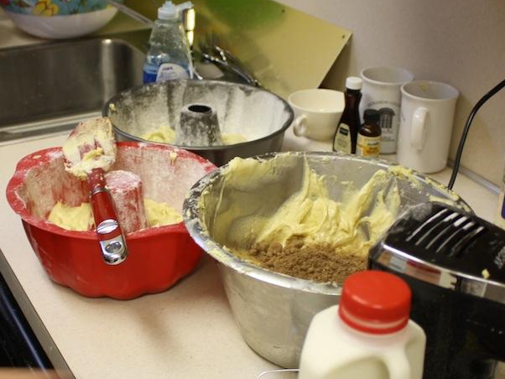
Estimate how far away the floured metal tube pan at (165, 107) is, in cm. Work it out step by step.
Edges: (106, 104), (285, 134)
Actual size ≈ 32.8 cm
Size in the image = √((285 − 106)² + (134 − 104)²) = 181 px
Focal length ≈ 730 px
Depth = focal length × actual size ÷ size in the image = 730 × 32.8 ÷ 181 = 132.3 cm
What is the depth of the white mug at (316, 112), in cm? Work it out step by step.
Edges: (287, 100), (344, 100)
Actual size ≈ 10.5 cm
Size in the image = 344 − 287 = 57 px
Depth = focal length × actual size ÷ size in the image = 730 × 10.5 ÷ 57 = 134.5 cm
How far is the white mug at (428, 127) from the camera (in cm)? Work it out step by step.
Edges: (432, 80), (416, 171)
Actual size ≈ 14.9 cm
Size in the image = √((432 − 416)² + (171 − 80)²) = 92 px
Depth = focal length × actual size ÷ size in the image = 730 × 14.9 ÷ 92 = 118.2 cm
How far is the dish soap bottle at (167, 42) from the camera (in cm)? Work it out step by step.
Edges: (166, 1), (171, 80)
Actual size ≈ 15.5 cm
Size in the image = √((171 − 166)² + (80 − 1)²) = 79 px
Depth = focal length × actual size ÷ size in the image = 730 × 15.5 ÷ 79 = 143.2 cm
